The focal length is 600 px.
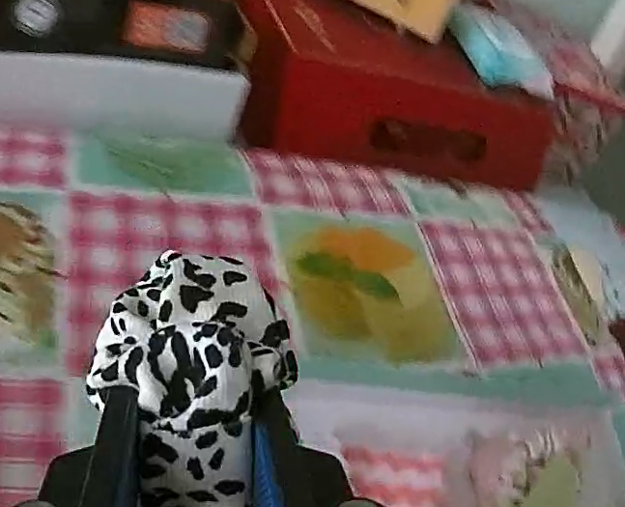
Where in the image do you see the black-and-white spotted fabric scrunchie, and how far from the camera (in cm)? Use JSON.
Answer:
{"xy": [190, 363], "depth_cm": 10.8}

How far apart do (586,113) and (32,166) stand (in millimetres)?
650

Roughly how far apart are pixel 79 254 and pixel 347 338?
0.516ft

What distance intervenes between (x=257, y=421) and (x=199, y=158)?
1.008 feet

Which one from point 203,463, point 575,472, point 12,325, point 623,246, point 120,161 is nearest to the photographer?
point 203,463

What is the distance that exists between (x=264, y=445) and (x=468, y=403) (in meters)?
0.253

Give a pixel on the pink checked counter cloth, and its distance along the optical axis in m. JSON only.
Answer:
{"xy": [161, 228], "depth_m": 0.337}

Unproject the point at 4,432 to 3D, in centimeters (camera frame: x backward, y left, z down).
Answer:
(-22.5, 13.1, 8.0)

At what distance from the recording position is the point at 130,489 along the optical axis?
88 mm

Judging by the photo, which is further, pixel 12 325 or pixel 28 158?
pixel 28 158

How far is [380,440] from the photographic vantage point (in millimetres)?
296

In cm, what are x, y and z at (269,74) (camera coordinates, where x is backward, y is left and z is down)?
(-50.2, 3.4, -15.6)

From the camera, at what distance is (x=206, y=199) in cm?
36.5

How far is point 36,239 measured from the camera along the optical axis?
29.7cm

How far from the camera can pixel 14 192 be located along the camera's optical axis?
0.309 meters

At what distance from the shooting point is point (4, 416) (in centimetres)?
23.0

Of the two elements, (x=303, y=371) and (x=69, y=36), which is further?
(x=69, y=36)

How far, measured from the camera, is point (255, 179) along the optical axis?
0.397 meters

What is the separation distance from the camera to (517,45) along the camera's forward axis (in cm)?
60.2
